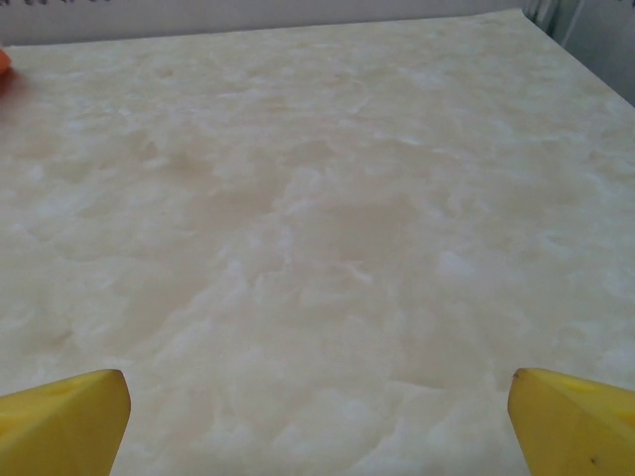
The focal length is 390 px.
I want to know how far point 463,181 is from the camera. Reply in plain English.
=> Point 463,181 is at a depth of 24.6 centimeters.
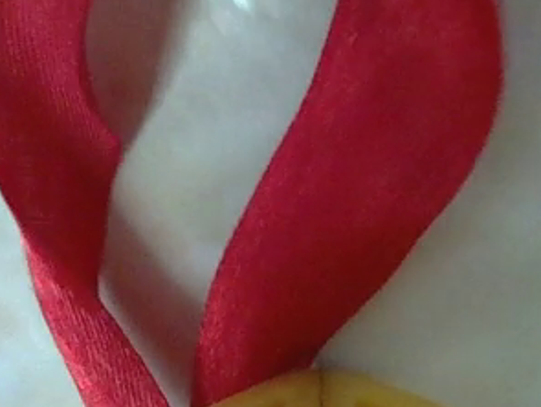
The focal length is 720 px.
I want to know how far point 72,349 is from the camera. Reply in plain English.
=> Point 72,349 is at a depth of 10.1 centimeters.
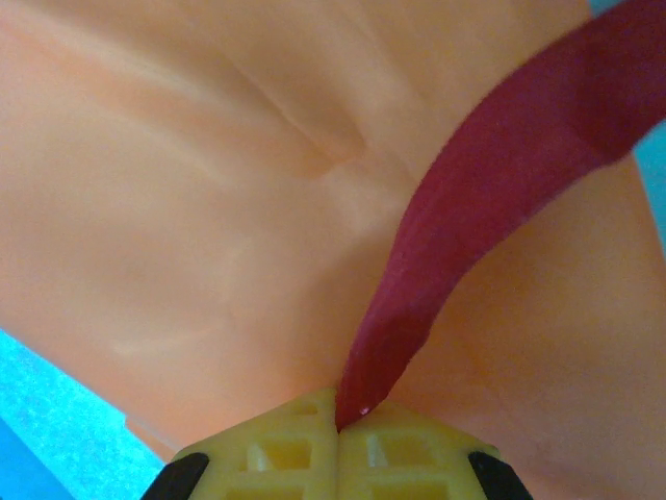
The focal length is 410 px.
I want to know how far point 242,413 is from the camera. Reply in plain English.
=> Point 242,413 is at a depth of 11.0 centimeters.
